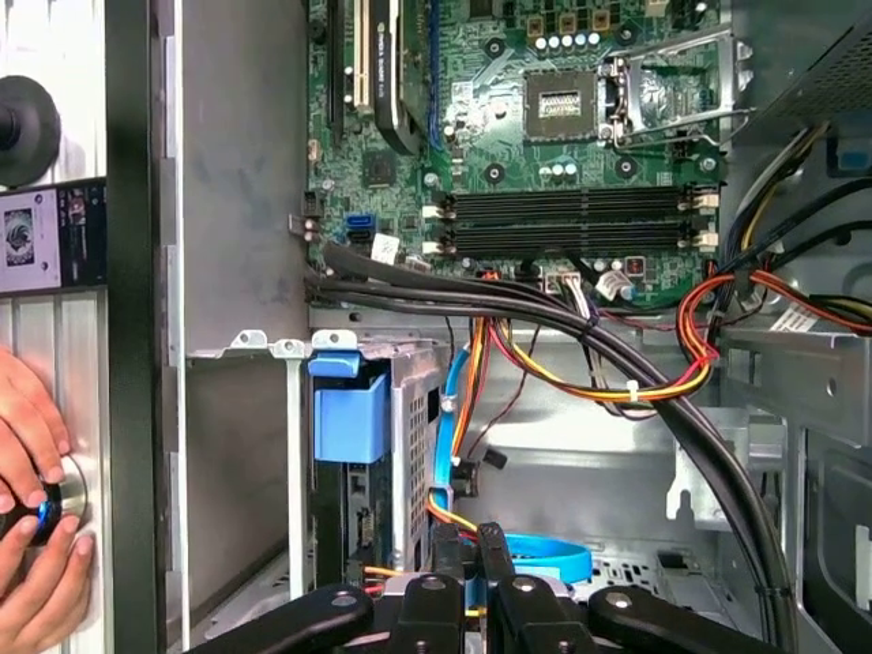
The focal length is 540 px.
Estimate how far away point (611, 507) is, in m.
0.327
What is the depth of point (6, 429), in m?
0.369
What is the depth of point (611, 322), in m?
0.311
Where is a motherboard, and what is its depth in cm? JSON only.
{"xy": [522, 139], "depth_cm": 31.7}
